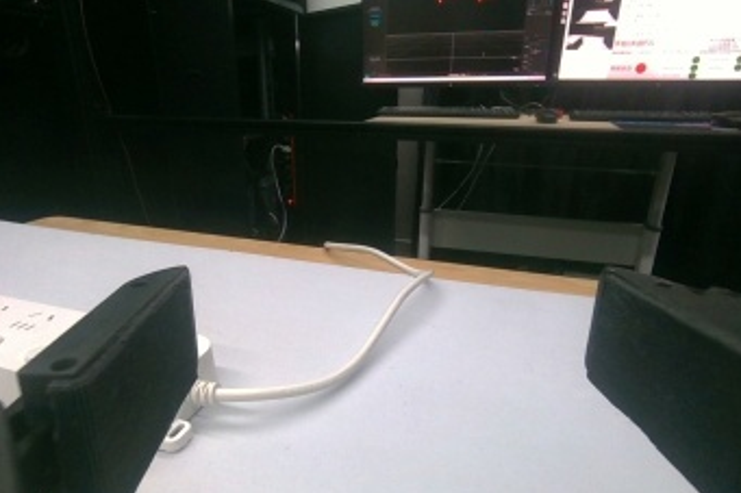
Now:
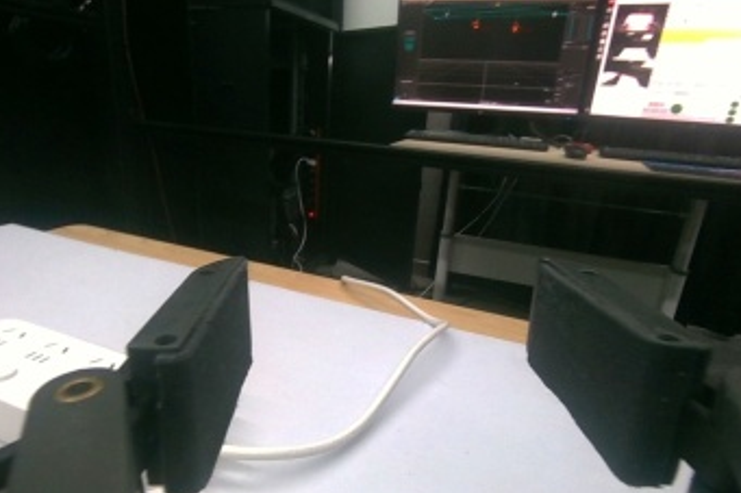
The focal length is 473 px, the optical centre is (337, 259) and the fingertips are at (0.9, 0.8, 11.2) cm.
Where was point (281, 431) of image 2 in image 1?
[273, 375]
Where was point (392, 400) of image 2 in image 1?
[381, 343]
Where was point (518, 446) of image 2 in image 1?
[509, 373]
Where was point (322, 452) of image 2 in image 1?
[316, 391]
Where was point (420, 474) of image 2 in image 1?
[415, 403]
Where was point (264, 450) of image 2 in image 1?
[259, 390]
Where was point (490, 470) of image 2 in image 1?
[483, 395]
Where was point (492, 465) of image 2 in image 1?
[485, 391]
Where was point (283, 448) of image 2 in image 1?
[278, 388]
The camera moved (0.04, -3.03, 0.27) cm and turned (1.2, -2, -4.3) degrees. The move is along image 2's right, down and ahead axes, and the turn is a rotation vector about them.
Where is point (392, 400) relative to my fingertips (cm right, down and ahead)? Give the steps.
Match in image 1: (381, 343)
Lens distortion: small
Corrected for the turn = (381, 343) rotated by (-1.2, 2, 4.3) degrees = (391, 357)
Parallax in y = 357 - 400 = -43 px
Pixels from centre = 357 - 259 = 98 px
Depth = (focal length × move down - pixels from centre × move ahead) / parallax = (473 × (-3.03) - 98 × 0.27) / (-43) = (-1433.19 - 26.46) / (-43) = -1459.65 / (-43) = 33.9 cm
Right of the camera = (x - centre x) × depth / focal length = (392 - 337) × 33.9 / 473 = 3.9 cm
Down from the camera = (y - centre y) × depth / focal length = (400 - 259) × 33.9 / 473 = 10.1 cm
Offset = (right, down, depth) - fingertips = (3.9, 10.1, 33.9) - (0.9, 0.8, 11.2) = (3.0, 9.3, 22.7) cm
Between the fingers? no
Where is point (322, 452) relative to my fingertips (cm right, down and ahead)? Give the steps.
Match in image 1: (316, 391)
Lens distortion: small
Corrected for the turn = (316, 391) rotated by (-1.2, 2, 4.3) degrees = (322, 400)
Parallax in y = 400 - 452 = -52 px
Pixels from centre = 400 - 259 = 141 px
Depth = (focal length × move down - pixels from centre × move ahead) / parallax = (473 × (-3.03) - 141 × 0.27) / (-52) = (-1433.19 - 38.07) / (-52) = -1471.26 / (-52) = 28.3 cm
Right of the camera = (x - centre x) × depth / focal length = (322 - 337) × 28.3 / 473 = -0.9 cm
Down from the camera = (y - centre y) × depth / focal length = (452 - 259) × 28.3 / 473 = 11.5 cm
Offset = (right, down, depth) - fingertips = (-0.9, 11.5, 28.3) - (0.9, 0.8, 11.2) = (-1.8, 10.7, 17.1) cm
Between the fingers? no
